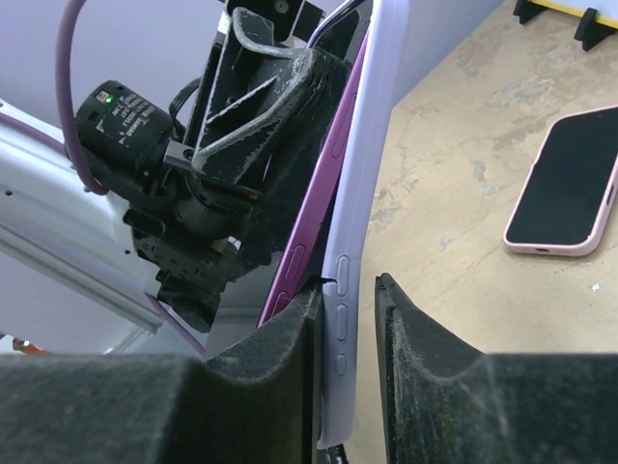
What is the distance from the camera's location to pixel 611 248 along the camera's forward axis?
0.275m

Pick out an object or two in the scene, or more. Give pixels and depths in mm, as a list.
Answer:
- lilac phone case (363, 145): 121 mm

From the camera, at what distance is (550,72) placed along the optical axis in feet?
1.454

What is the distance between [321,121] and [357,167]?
4.5 cm

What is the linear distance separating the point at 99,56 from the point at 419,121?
0.449 m

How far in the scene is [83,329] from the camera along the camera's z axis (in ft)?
3.264

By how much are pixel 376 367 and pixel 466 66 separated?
1.496ft

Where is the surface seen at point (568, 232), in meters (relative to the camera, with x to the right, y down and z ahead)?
(0.194, 0.000, 0.294)

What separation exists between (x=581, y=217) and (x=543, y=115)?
0.165m

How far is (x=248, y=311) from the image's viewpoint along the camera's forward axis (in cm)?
20.3

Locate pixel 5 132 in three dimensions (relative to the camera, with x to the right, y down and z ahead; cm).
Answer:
(-22.9, -7.5, 34.5)

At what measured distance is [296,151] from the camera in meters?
0.174

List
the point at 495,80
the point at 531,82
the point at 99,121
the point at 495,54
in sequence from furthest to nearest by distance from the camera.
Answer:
the point at 495,54
the point at 495,80
the point at 531,82
the point at 99,121

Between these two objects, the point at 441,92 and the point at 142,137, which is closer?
the point at 142,137

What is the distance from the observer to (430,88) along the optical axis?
2.066 ft

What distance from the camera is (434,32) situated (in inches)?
26.00

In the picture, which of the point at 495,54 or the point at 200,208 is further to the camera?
the point at 495,54

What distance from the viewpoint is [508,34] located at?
559mm
